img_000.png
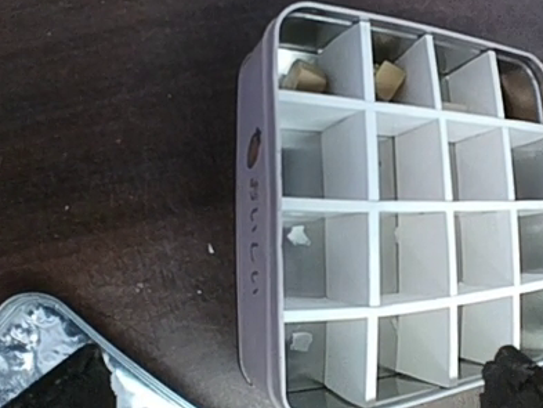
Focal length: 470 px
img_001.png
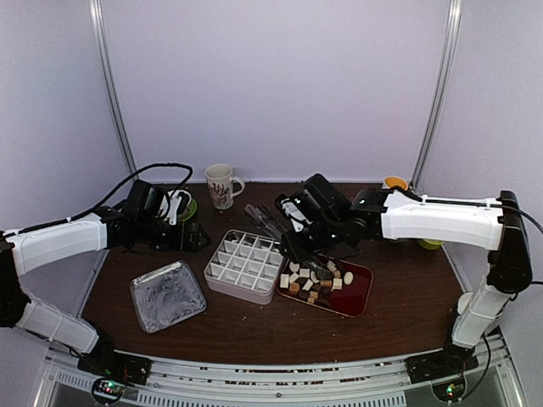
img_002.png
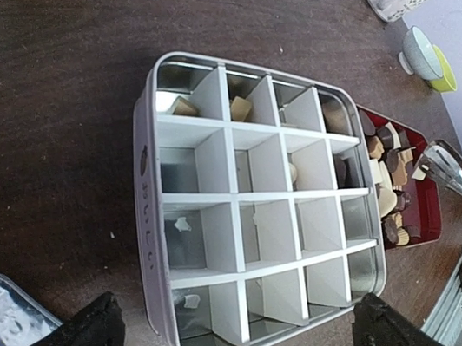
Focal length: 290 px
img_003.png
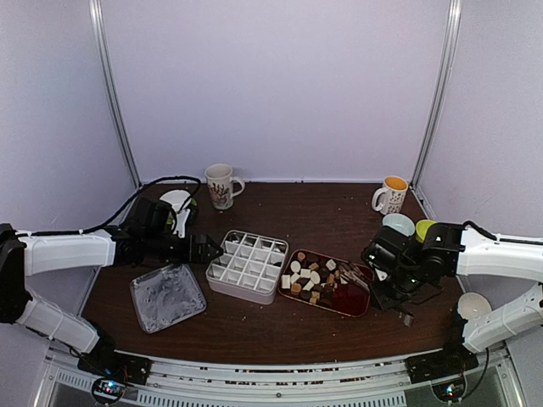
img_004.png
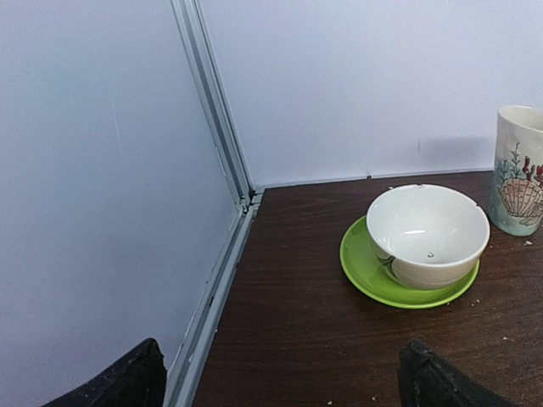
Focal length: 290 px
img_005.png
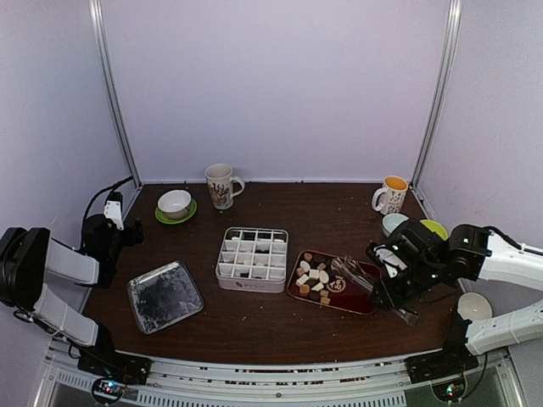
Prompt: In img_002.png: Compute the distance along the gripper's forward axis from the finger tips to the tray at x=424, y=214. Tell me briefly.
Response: Estimated 24.4 cm.

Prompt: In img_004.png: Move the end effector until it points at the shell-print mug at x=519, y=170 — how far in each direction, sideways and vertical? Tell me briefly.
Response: 25.0 cm to the right and 3.4 cm up.

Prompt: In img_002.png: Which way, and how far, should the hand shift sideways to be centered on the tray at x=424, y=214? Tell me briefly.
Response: Probably 27.7 cm to the right.

